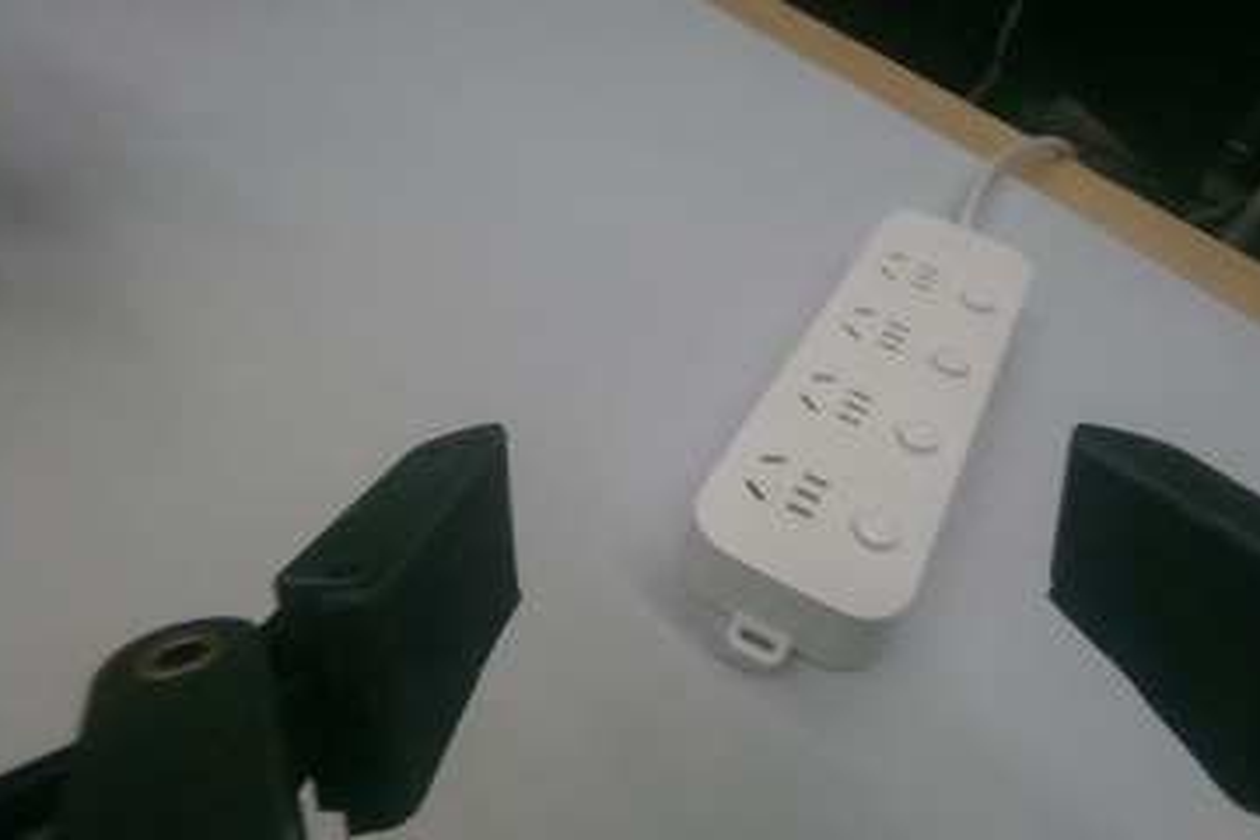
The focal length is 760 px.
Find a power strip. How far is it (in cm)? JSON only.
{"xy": [827, 495], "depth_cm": 22.6}
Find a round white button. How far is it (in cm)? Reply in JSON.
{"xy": [876, 523], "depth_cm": 22.0}
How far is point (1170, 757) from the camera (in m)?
0.221
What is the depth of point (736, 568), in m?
0.211
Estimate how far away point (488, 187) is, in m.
0.357
